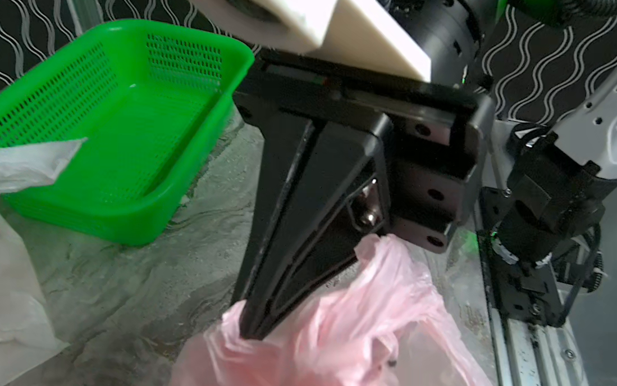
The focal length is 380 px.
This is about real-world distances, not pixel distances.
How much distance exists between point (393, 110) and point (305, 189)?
4.3cm

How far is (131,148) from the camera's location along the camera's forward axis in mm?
558

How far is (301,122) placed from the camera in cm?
14.5

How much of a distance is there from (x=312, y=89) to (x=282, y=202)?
0.045 metres

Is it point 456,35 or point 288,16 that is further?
point 456,35

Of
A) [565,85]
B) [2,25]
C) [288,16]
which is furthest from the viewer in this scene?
[565,85]

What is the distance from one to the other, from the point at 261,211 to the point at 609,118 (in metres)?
0.375

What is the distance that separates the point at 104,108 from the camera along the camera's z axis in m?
0.607

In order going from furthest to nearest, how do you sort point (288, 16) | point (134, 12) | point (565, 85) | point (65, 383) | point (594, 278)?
point (134, 12) > point (565, 85) > point (594, 278) > point (65, 383) > point (288, 16)

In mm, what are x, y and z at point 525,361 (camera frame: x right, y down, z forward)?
(229, 168, 401)

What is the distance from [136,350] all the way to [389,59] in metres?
0.357

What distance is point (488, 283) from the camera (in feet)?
1.523

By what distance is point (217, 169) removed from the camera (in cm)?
55.4

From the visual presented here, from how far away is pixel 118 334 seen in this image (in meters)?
0.369

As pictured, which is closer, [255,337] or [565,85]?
[255,337]

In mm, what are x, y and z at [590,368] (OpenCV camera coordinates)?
(297, 175, 403)

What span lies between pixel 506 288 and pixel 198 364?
0.429 metres

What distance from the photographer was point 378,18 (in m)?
0.105

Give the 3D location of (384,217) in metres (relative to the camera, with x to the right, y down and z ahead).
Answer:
(0.033, 0.010, 0.164)

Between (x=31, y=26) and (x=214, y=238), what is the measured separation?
0.511m

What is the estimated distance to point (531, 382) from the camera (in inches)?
15.15

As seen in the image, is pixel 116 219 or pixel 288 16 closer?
pixel 288 16

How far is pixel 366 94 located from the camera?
0.494ft
